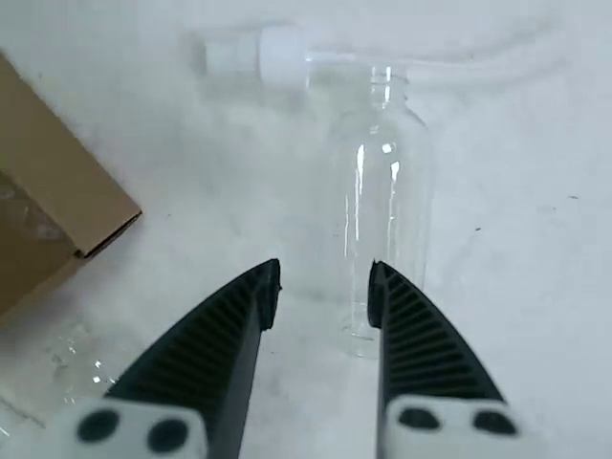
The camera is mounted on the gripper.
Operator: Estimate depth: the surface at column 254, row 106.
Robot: Depth: 0.181 metres.
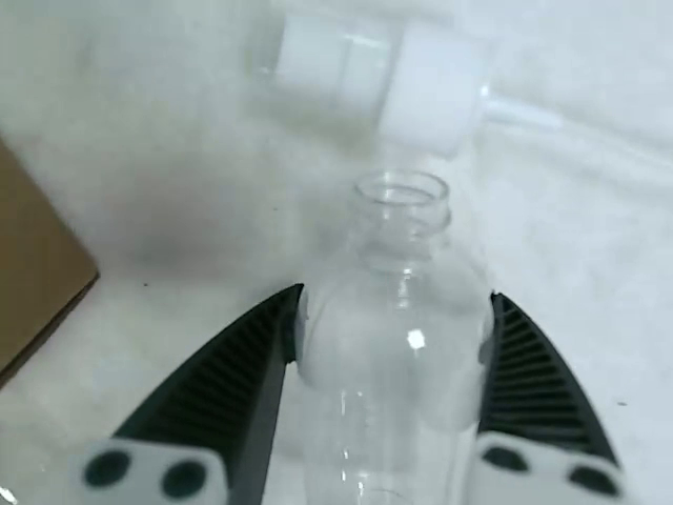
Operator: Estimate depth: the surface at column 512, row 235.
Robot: Depth: 0.128 metres.
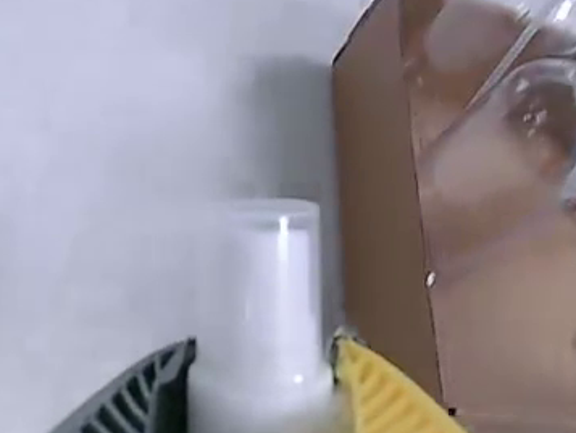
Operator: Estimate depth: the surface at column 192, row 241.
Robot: Depth: 0.251 metres.
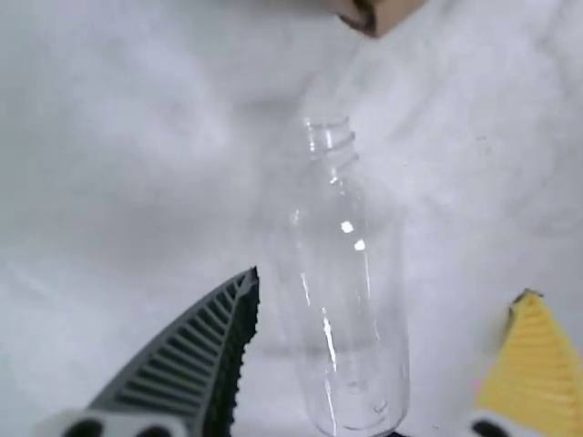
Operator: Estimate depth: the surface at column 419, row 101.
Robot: Depth: 0.138 metres.
